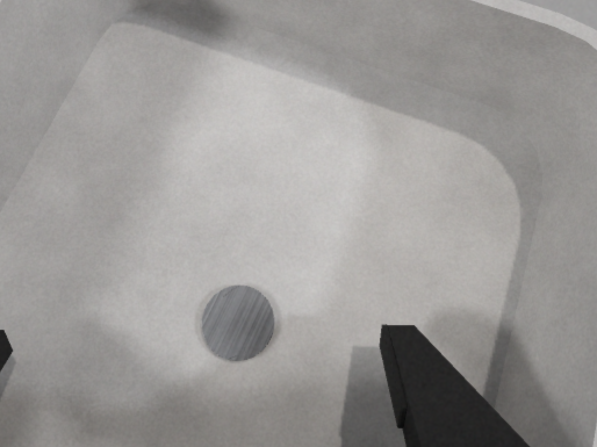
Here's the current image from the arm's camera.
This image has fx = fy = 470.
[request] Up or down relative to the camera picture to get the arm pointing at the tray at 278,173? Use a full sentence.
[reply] Judging by the wrist camera, the tool tip reaches alignment with the tray by moving up.
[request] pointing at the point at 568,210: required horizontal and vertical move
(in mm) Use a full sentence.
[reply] To center the point at 568,210 on the tool axis, the gripper moves 109 millimetres right and 26 millimetres up.
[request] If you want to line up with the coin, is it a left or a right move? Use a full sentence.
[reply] To line up with the coin, the gripper must shift right.
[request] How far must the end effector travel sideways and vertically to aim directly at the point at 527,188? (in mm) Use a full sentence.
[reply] The in-plane displacement between the gripper axis and the point at 527,188 amounts to 108 millimetres right and 20 millimetres up.
